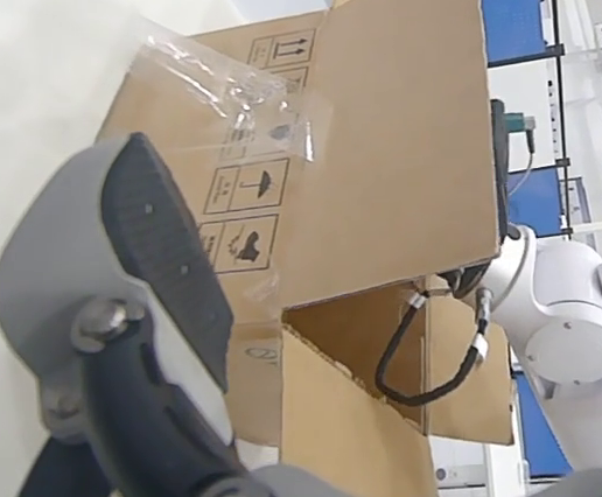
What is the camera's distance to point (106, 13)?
42.6 cm

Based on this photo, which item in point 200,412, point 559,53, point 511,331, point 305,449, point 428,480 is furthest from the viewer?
point 559,53

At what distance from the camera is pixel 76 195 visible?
96 millimetres

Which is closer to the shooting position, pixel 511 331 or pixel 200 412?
pixel 200 412

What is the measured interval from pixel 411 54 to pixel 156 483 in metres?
0.283

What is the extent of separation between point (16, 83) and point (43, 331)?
326 mm

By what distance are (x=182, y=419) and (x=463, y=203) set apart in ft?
0.625

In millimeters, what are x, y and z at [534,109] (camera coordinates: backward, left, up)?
(-3455, -1545, 914)

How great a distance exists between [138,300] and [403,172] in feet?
0.677

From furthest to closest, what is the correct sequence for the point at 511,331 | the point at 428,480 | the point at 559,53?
the point at 559,53, the point at 428,480, the point at 511,331

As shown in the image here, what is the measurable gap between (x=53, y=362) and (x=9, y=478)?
0.307 meters

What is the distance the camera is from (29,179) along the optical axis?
0.372 metres

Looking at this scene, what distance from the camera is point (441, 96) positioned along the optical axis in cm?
28.1

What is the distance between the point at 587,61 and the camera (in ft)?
19.966

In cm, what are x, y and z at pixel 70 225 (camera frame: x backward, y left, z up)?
(-9.2, 3.4, 0.4)

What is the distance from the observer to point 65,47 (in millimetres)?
395

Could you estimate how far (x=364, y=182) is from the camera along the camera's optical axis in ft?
0.948

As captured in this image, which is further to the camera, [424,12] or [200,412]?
[424,12]

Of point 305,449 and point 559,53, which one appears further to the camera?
point 559,53

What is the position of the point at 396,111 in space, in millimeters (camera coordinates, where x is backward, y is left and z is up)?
(-297, -50, 74)

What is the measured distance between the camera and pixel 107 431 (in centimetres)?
7.8

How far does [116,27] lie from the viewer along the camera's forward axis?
436 millimetres

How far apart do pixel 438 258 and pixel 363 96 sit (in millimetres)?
122
